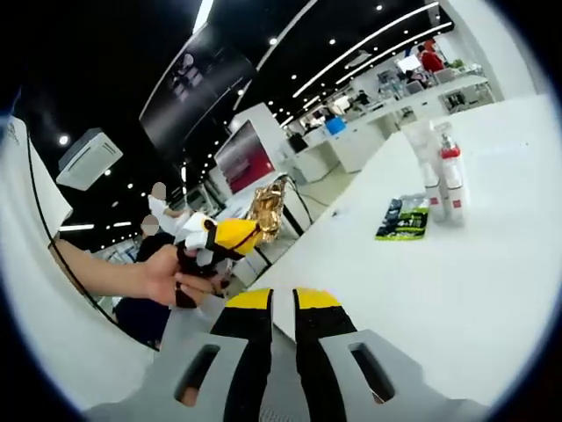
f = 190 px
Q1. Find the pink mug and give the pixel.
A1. No pink mug in view

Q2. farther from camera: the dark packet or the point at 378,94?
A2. The point at 378,94

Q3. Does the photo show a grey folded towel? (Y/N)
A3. N

